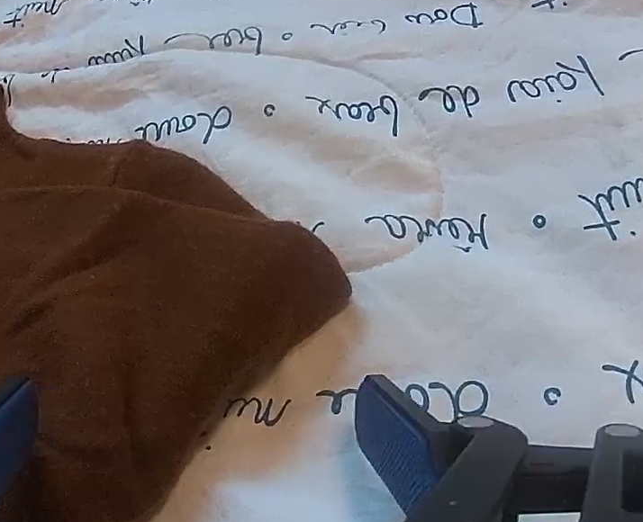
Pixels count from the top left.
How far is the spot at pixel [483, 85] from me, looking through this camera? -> 25.5 cm
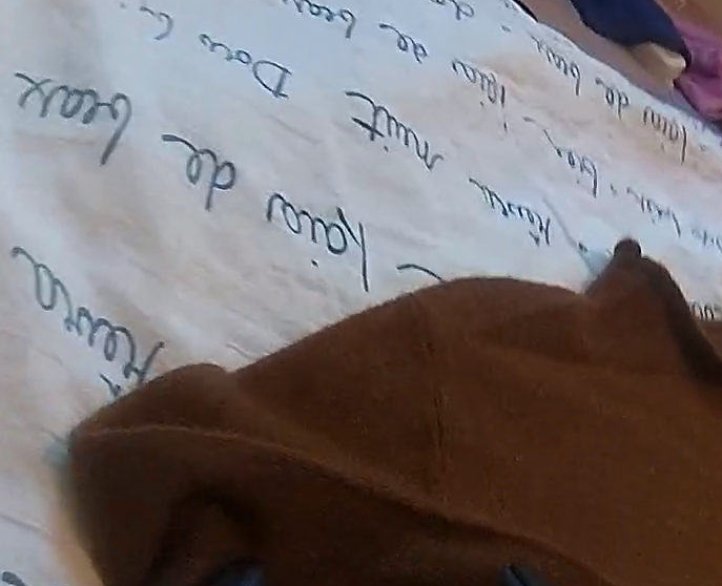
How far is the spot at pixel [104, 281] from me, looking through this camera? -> 17.2 cm
